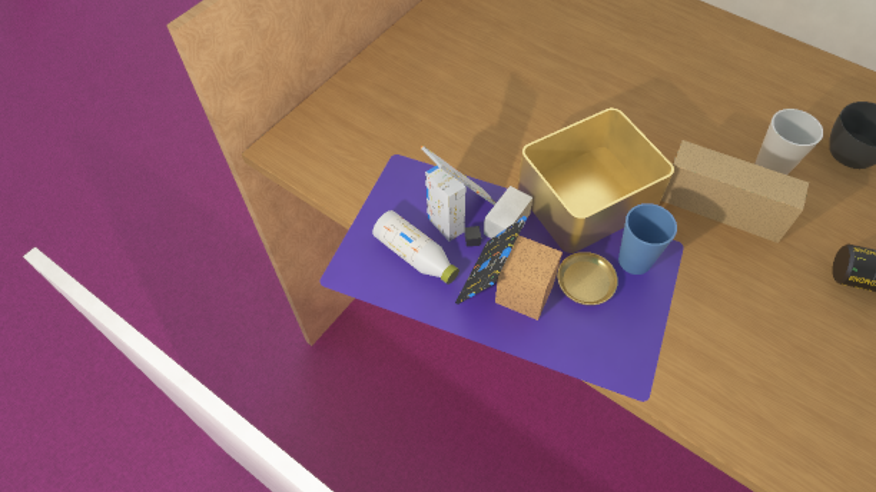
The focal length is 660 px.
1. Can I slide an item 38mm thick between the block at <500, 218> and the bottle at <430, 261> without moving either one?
yes
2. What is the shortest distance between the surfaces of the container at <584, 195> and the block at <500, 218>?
approx. 8mm
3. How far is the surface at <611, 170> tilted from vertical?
approx. 90°
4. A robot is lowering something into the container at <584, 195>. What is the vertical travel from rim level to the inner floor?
approx. 100mm
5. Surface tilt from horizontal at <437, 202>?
approx. 90°
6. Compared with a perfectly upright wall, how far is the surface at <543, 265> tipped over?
approx. 90°
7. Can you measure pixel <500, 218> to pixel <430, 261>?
approx. 139mm
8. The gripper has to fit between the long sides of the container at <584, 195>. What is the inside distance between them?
approx. 162mm
